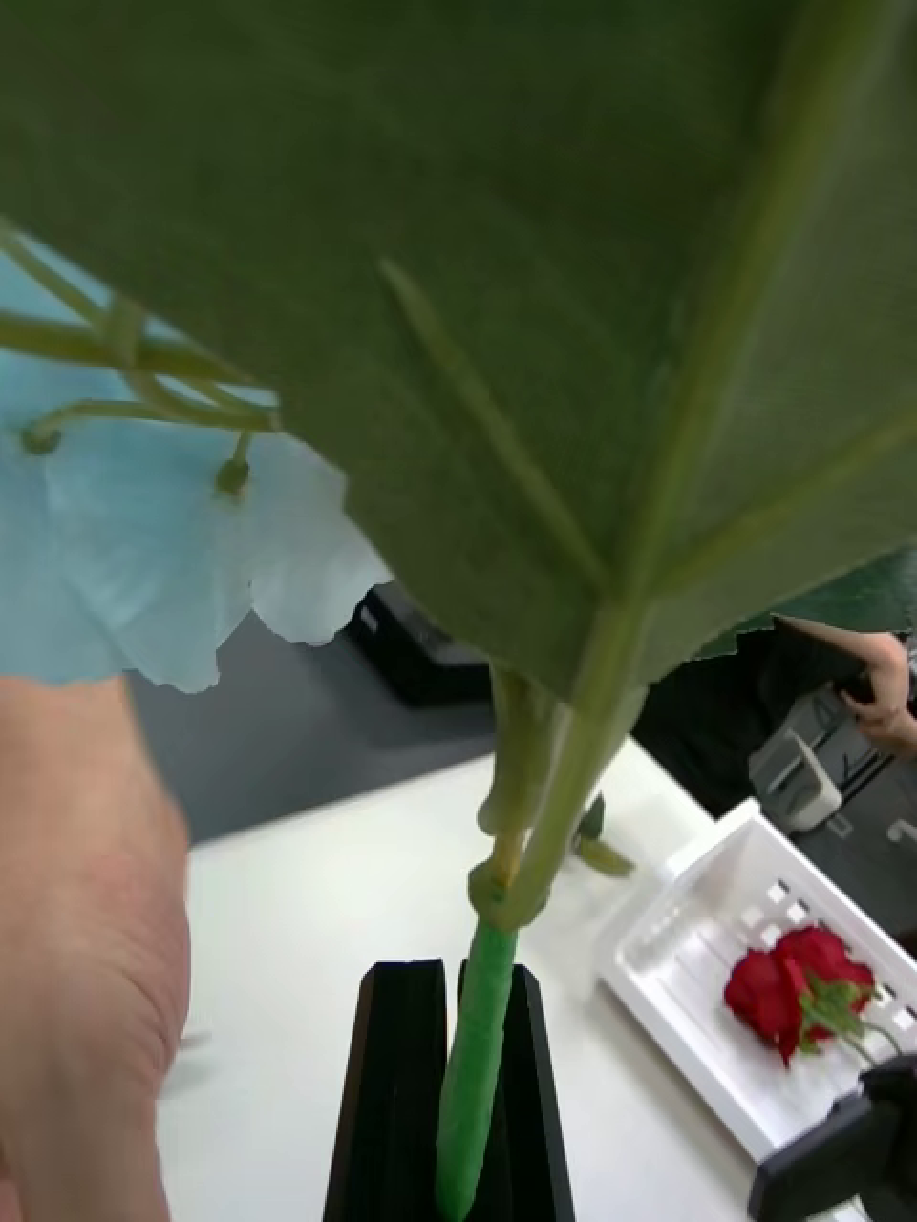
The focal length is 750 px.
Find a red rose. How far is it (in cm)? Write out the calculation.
Location: (765, 995)
Edges: (750, 1026), (796, 980)
Size in pixels = √((796 - 750)² + (1026 - 980)²) = 65 px
True size ≈ 5.9 cm
Distance = focal length · true size / size in pixels = 750 · 5.9 / 65 = 68.1 cm
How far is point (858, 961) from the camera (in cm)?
73.0
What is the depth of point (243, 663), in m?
2.062
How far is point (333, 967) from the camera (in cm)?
51.1
